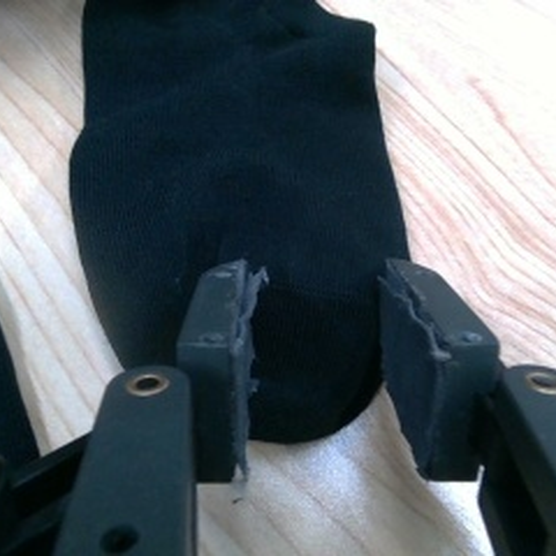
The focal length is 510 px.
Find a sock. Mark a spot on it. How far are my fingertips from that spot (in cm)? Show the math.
Where the fingertips would meet: at (314, 307), depth ≈ 11.2 cm
Sock: at (230, 158), depth ≈ 11.6 cm
Ahead = object depth − fingertip depth = 11.6 − 11.2 = 0.4 cm
Right of the fingertips ≈ -1.9 cm
Down from the fingertips ≈ -3.4 cm
Total distance = √(ahead² + right² + down²) = √(0.4² + (-1.9)² + (-3.4)²) = 3.9 cm
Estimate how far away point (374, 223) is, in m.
0.106
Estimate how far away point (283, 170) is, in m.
0.112
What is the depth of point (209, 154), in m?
0.119
